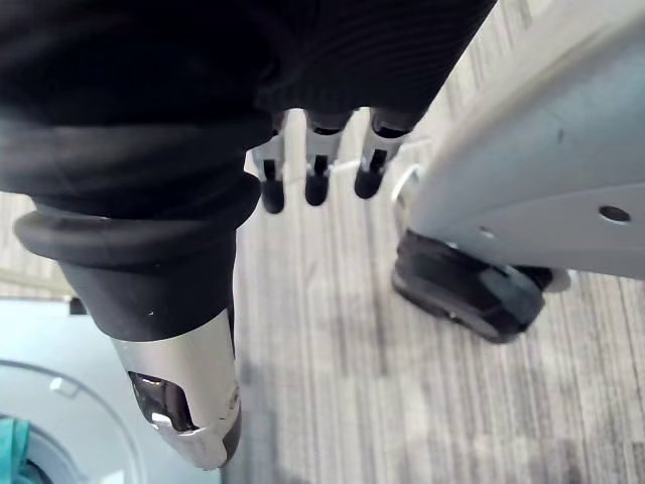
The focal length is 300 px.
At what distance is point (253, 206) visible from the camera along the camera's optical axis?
6.1 cm

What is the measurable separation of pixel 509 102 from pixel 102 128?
5.63 inches

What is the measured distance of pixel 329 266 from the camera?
61.3 centimetres

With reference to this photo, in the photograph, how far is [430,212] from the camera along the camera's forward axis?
0.22m

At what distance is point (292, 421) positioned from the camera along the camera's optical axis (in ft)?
1.95

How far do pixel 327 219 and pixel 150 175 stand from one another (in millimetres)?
593

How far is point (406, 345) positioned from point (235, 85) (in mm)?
527

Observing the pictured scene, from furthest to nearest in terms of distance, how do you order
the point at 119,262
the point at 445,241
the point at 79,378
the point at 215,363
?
the point at 79,378 → the point at 445,241 → the point at 215,363 → the point at 119,262

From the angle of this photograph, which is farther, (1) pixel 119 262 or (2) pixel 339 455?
(2) pixel 339 455

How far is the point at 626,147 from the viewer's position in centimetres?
9.8

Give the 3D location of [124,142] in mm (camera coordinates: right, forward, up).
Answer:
(-27, 43, 16)

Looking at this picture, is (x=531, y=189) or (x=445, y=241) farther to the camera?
(x=445, y=241)

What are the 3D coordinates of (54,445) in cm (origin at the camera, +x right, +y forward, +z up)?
(-33.8, 38.7, -25.0)

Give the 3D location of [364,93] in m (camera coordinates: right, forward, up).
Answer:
(0.011, 0.065, 0.035)

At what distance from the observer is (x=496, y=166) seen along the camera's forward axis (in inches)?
5.67

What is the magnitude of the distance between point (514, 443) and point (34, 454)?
631mm

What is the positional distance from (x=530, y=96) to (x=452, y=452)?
50.7 centimetres

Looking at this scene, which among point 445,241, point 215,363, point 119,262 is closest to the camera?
point 119,262

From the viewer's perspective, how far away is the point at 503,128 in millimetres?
129

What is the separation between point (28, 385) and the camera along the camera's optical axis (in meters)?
0.38

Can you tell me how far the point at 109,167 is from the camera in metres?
0.04

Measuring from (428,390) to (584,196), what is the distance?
0.44 m

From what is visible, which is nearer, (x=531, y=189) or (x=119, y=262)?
(x=119, y=262)
